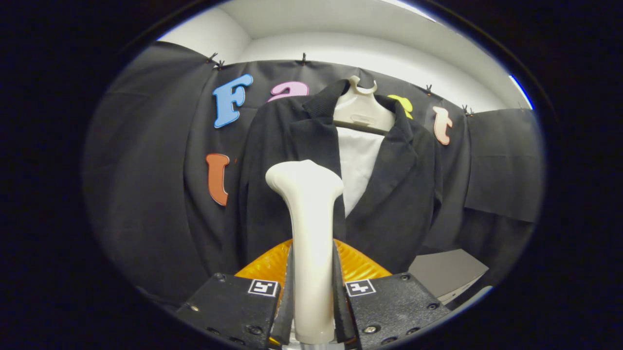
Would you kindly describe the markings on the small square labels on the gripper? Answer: They have blocky black-and-white patterns, like fiducial markers.
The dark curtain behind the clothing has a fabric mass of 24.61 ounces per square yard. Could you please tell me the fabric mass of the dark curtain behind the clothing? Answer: The dark curtain's fabric mass is 24.61 ounces per square yard.
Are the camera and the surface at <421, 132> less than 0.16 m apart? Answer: no
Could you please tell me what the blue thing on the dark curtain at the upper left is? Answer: It is a blue letter F.
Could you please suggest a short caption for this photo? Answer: Gripper facing a hanging jacket
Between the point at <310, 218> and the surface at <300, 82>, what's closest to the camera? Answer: point at <310, 218>
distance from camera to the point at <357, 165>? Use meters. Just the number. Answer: 0.252
